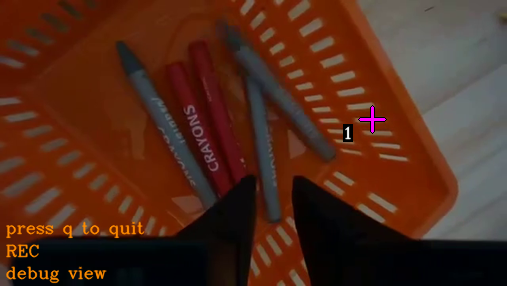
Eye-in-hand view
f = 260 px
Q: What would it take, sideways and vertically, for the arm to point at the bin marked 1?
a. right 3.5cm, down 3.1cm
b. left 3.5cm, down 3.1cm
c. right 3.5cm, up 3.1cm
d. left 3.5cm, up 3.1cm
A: c
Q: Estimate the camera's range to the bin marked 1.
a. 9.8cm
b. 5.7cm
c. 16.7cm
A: a
